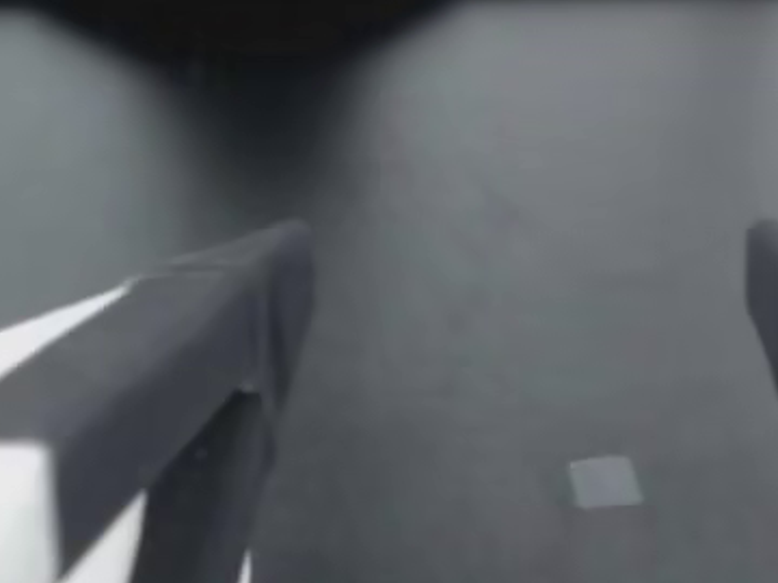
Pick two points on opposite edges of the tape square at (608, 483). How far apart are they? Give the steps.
Real size ≈ 2.1 cm
Edges: (567, 483), (640, 483)
Size in pixels = 640 - 567 = 73 px
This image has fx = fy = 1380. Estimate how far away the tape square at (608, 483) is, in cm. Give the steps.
Depth = focal length · real size / size in pixels = 1380 · 2.1 / 73 = 39.7 cm
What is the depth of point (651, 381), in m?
0.435
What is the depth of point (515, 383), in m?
0.431
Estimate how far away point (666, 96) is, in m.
0.573
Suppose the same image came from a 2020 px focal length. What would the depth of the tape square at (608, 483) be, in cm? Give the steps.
Depth = focal length · real size / size in pixels = 2020 · 2.1 / 73 = 58.1 cm
